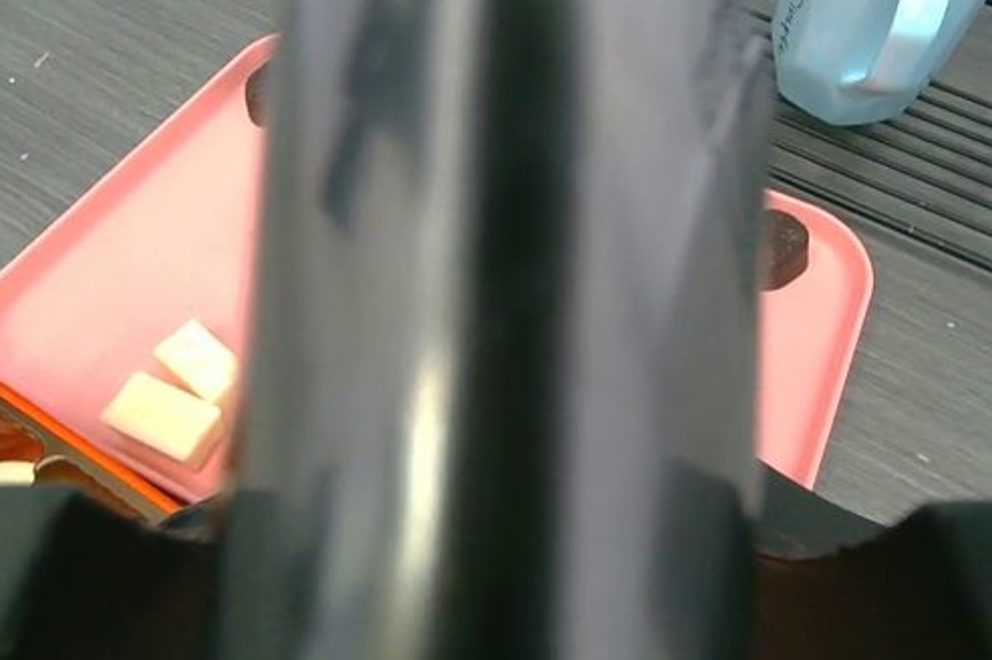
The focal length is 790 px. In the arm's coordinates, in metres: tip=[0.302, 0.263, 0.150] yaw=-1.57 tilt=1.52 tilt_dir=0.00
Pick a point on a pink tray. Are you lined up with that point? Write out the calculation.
Pink tray: at (147, 254)
Spot straight below the gripper: (527, 592)
Gap right in the picture: about -0.158 m
Gap up in the picture: about 0.129 m
Picture right, in the arm's axes = (cos(yaw), sin(yaw)) = (cos(-1.57), sin(-1.57)) = (0.001, -1.000)
Picture up, in the arm's axes = (-sin(yaw), cos(yaw)) = (1.000, 0.001)
Move = gap right * picture right + gap up * picture up = -0.158 * (0.001, -1.000) + 0.129 * (1.000, 0.001) = (0.129, 0.158) m
New position = tip + move = (0.302, 0.263) + (0.129, 0.158) = (0.431, 0.421) m
Length of the move = sqrt(0.129^2 + 0.158^2) = 0.204 m
Lined up (within 0.02 m)? 0.204 >= 0.02, so no
